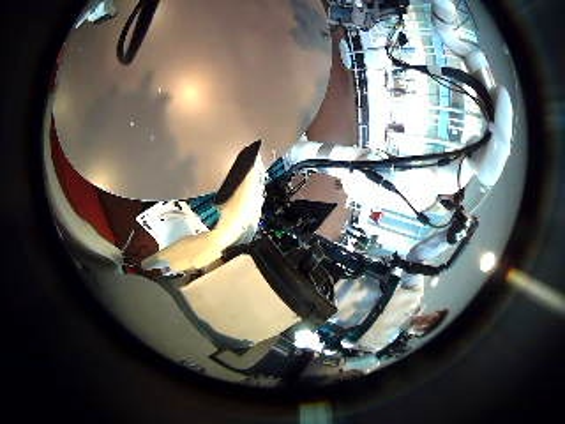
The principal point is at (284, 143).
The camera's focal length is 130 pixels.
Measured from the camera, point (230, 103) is 245 mm away.
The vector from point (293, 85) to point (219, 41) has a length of 217 mm.
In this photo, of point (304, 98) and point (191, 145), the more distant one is point (304, 98).
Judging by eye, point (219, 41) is 202 mm from the camera.
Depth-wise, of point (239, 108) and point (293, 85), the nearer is point (239, 108).
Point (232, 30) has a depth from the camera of 212 mm.
